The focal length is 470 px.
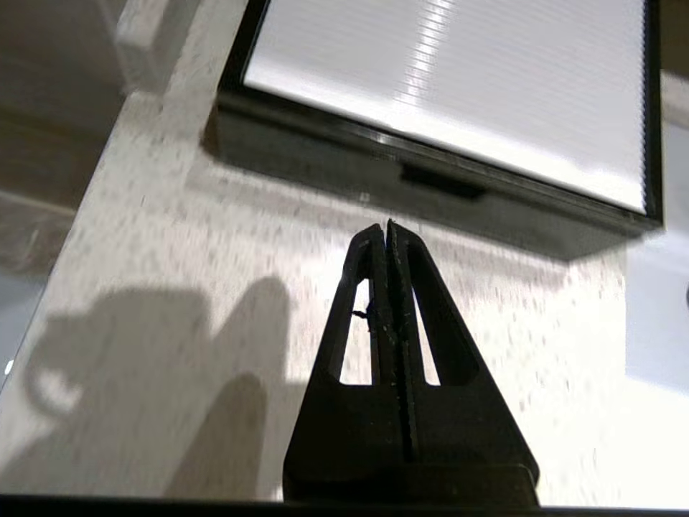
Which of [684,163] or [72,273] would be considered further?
[684,163]

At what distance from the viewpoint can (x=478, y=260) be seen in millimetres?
267

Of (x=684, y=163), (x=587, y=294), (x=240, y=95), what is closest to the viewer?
(x=240, y=95)

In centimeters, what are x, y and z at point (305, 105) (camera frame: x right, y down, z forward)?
(-1.6, -6.1, 18.9)

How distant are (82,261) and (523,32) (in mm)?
241

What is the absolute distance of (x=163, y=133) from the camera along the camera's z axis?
240 mm

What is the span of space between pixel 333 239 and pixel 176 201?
0.268 ft

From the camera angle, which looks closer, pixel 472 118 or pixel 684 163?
pixel 472 118

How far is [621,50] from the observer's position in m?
0.248

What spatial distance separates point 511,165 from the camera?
207 millimetres

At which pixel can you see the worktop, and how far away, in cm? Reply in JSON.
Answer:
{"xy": [189, 237], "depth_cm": 23.2}

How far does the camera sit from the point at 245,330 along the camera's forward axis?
0.229 meters

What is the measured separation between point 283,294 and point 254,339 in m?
0.027

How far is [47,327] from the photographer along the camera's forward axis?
8.28 inches

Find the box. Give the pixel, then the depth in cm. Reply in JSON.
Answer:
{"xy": [454, 94], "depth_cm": 21.0}

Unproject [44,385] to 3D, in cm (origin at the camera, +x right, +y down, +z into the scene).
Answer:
(-13.2, 5.6, 20.5)

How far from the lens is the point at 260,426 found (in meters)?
0.221

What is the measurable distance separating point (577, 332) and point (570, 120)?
0.124m

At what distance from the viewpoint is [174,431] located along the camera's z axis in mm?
213
